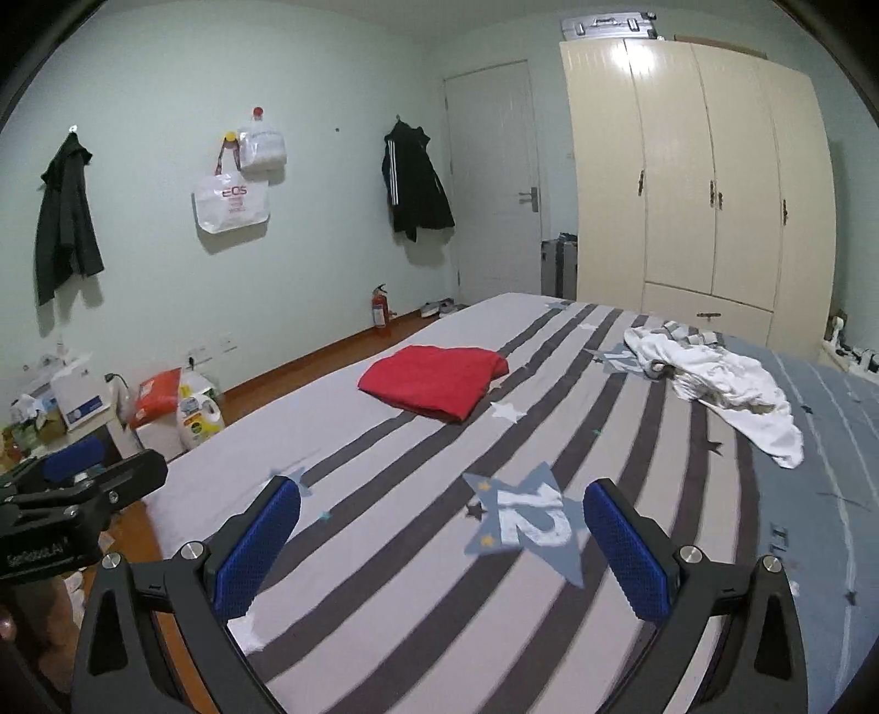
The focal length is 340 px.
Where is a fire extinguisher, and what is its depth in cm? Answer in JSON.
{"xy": [379, 298], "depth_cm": 225.6}
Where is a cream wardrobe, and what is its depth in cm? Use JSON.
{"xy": [657, 152], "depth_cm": 110.0}
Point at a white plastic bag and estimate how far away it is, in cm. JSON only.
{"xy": [230, 201], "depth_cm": 127.7}
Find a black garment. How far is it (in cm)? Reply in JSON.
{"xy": [416, 196], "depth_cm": 215.9}
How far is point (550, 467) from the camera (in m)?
0.44
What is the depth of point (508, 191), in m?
2.21
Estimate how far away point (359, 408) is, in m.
0.63
